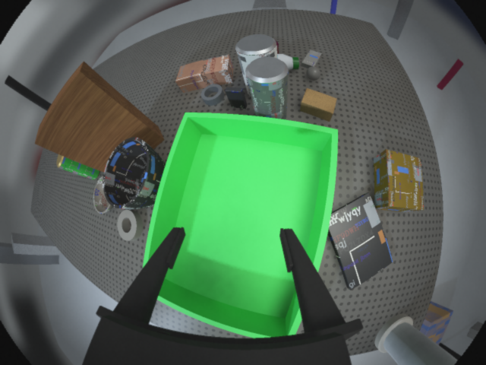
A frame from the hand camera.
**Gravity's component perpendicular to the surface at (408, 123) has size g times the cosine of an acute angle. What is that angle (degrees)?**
0 degrees

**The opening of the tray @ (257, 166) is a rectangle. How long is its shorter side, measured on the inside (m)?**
0.221 metres

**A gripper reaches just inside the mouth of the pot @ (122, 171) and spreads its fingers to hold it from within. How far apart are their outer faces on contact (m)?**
0.113 metres

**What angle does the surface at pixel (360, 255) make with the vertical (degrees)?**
90 degrees

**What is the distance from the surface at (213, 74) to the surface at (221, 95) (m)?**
0.055 metres

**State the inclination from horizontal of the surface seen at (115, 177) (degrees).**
84 degrees

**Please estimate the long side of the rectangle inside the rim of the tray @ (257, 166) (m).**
0.283 metres

